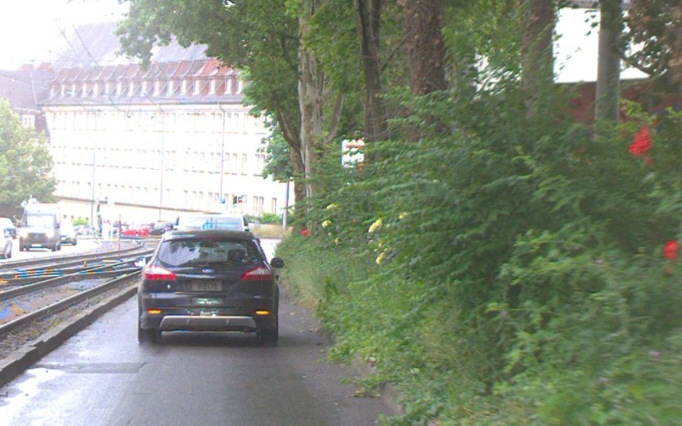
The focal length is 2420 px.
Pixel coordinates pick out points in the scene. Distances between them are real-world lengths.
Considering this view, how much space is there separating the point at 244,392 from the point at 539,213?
4.48m

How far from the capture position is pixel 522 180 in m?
18.9

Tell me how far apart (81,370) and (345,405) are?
604cm

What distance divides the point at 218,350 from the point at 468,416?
14.0 meters

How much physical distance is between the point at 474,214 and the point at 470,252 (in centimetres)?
45

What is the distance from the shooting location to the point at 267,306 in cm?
3019

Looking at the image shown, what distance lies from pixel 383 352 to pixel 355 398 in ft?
12.1

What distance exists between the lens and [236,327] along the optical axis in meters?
30.8

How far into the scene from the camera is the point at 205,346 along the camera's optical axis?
30.0m

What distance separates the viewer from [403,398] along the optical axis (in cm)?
2154

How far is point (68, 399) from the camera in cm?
2115

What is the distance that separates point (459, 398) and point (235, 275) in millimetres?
12016

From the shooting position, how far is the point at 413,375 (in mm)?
21972

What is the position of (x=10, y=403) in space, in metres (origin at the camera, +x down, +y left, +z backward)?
(1.64, 2.85, -20.80)

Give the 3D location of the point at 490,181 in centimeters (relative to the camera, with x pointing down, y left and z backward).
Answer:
(-24, -117, -1911)

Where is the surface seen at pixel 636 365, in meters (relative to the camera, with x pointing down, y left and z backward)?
(0.77, -1.50, -12.45)

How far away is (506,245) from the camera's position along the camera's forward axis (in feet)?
62.2

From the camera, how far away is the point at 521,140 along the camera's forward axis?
19.1 metres
